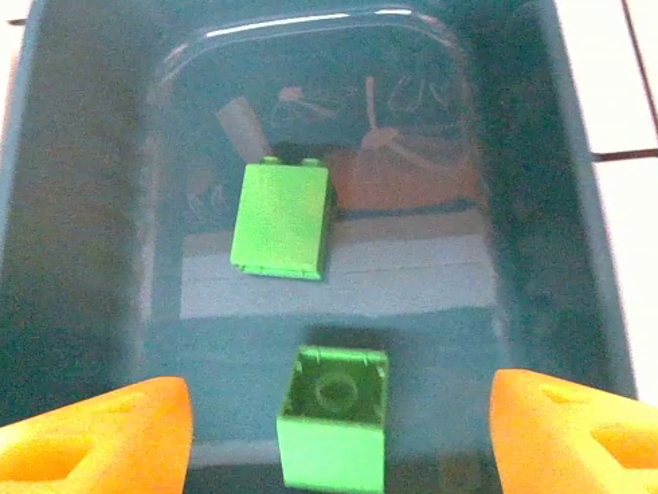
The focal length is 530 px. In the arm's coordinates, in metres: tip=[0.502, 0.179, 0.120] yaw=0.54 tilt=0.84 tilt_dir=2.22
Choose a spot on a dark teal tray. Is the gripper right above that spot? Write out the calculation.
Dark teal tray: pixel (44, 215)
Going straight down, the gripper lands at: (367, 405)
Error right in the image: about -0.097 m
Error up in the image: about 0.058 m
Image right, in the arm's axes = (cos(yaw), sin(yaw)) = (cos(0.54), sin(0.54)) = (0.858, 0.514)
Image up, in the arm's axes = (-sin(yaw), cos(yaw)) = (-0.514, 0.858)
Move = error right * image right + error up * image up = -0.097 * (0.858, 0.514) + 0.058 * (-0.514, 0.858) = (-0.113, 0.000) m
Target = tip + move = (0.502, 0.179) + (-0.113, 0.000) = (0.389, 0.179) m
Distance to move = sqrt((-0.113)^2 + 0.000^2) = 0.113 m
Lined up (within 0.02 m)? 0.113 >= 0.02, so no
